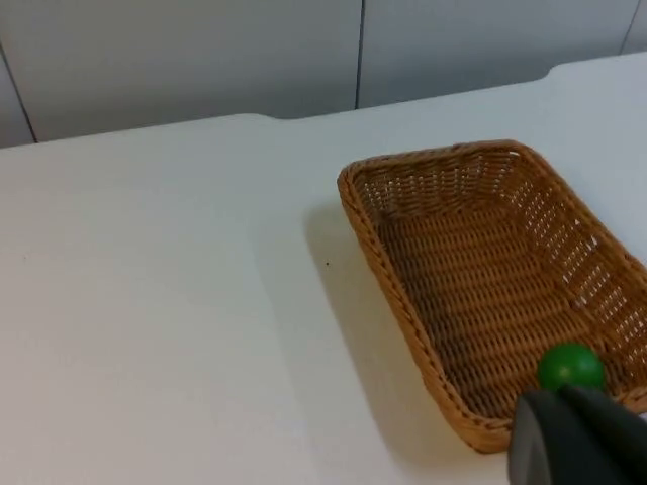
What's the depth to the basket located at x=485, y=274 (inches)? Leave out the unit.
21.8
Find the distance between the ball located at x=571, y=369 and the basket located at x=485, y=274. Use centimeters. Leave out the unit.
13.2
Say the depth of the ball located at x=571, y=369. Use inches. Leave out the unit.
17.4
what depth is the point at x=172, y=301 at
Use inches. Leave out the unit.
21.0
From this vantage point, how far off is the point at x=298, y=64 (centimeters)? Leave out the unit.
75.6
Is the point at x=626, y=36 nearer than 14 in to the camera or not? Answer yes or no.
no
